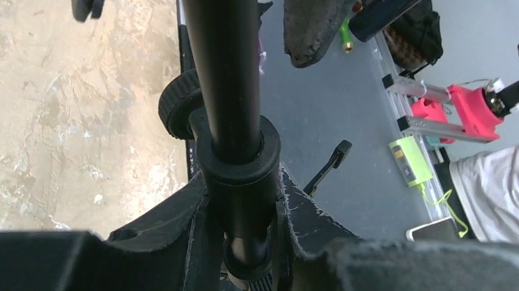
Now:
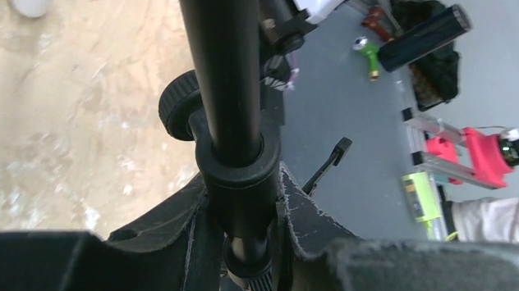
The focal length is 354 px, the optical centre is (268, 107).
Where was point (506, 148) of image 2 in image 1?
[493, 100]
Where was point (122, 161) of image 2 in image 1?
[89, 171]
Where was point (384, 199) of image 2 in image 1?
[373, 169]
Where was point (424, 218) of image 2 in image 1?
[416, 181]
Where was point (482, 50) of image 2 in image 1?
[463, 6]
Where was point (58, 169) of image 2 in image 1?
[20, 189]
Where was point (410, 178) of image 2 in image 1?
[397, 144]
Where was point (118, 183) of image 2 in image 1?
[87, 193]
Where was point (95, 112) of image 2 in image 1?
[54, 126]
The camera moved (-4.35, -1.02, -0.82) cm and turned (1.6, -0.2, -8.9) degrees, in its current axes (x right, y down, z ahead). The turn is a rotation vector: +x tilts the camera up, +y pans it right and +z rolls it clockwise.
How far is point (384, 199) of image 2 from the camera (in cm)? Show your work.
Same point in image 1: (373, 169)
Lens distortion: small
Without the rotation = (373, 169) rotated by (-1.6, 0.2, 8.9) degrees = (363, 195)
Disparity in x = 363 − 384 = -21 px
Pixels from centre = 363 − 268 = 95 px
Depth = (focal length × move right − pixels from centre × move ahead) ÷ disparity = (354 × (-4.35) − 95 × (-0.82)) ÷ (-21) = (-1539.9 − (-77.9)) ÷ (-21) = -1462 ÷ (-21) = 69.6 cm
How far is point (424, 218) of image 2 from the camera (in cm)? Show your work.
Same point in image 1: (416, 181)
Lens distortion: small
Without the rotation = (416, 181) rotated by (-1.6, 0.2, 8.9) degrees = (404, 214)
Disparity in x = 404 − 424 = -20 px
Pixels from centre = 404 − 268 = 136 px
Depth = (focal length × move right − pixels from centre × move ahead) ÷ disparity = (354 × (-4.35) − 136 × (-0.82)) ÷ (-20) = (-1539.9 − (-111.52)) ÷ (-20) = -1428.38 ÷ (-20) = 71.4 cm
